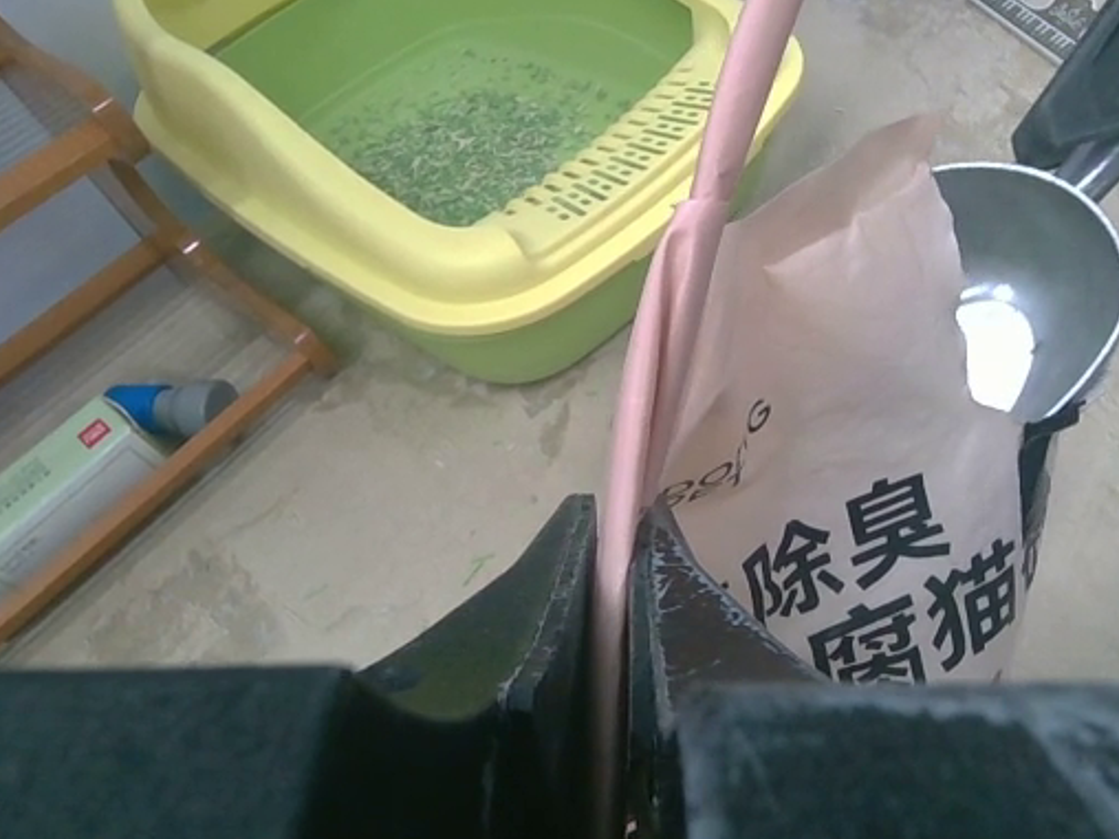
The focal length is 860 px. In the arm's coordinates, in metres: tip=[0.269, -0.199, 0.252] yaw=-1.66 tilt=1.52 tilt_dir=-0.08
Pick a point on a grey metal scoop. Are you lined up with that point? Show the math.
Grey metal scoop: pixel (1043, 307)
Spot straight below the gripper: (726, 816)
Gap right in the image: about 0.103 m
Gap up in the image: about 0.080 m
Image right, in the arm's axes = (cos(yaw), sin(yaw)) = (cos(-1.66), sin(-1.66)) = (-0.089, -0.996)
Image up, in the arm's axes = (-sin(yaw), cos(yaw)) = (0.996, -0.089)
Move = gap right * image right + gap up * image up = 0.103 * (-0.089, -0.996) + 0.080 * (0.996, -0.089) = (0.071, -0.110) m
New position = tip + move = (0.269, -0.199) + (0.071, -0.110) = (0.340, -0.309) m
Distance to move = sqrt(0.071^2 + (-0.110)^2) = 0.131 m
Lined up (within 0.02 m)? 0.131 >= 0.02, so no
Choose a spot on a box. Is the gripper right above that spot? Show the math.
Box: pixel (25, 516)
Spot straight below the gripper: (726, 816)
Gap right in the image: about -0.308 m
Gap up in the image: about 0.120 m
Image right, in the arm's axes = (cos(yaw), sin(yaw)) = (cos(-1.66), sin(-1.66)) = (-0.089, -0.996)
Image up, in the arm's axes = (-sin(yaw), cos(yaw)) = (0.996, -0.089)
Move = gap right * image right + gap up * image up = -0.308 * (-0.089, -0.996) + 0.120 * (0.996, -0.089) = (0.147, 0.296) m
New position = tip + move = (0.269, -0.199) + (0.147, 0.296) = (0.416, 0.097) m
Distance to move = sqrt(0.147^2 + 0.296^2) = 0.330 m
Lined up (within 0.02 m)? 0.330 >= 0.02, so no
